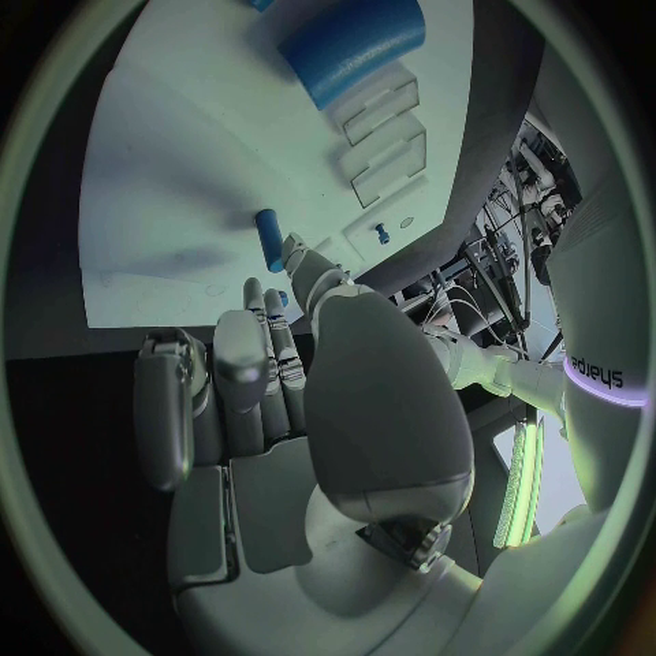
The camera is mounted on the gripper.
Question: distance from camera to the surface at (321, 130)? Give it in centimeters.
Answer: About 9.5 cm.

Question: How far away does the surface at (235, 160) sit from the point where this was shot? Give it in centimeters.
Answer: Around 8.9 cm.

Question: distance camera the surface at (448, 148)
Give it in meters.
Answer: I'd say 0.131 m.

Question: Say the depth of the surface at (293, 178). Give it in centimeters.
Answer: 12.0 cm, roughly.

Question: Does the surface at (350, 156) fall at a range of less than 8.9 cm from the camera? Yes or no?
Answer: No.

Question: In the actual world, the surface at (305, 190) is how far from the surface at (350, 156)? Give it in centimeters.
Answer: approx 4.2 cm

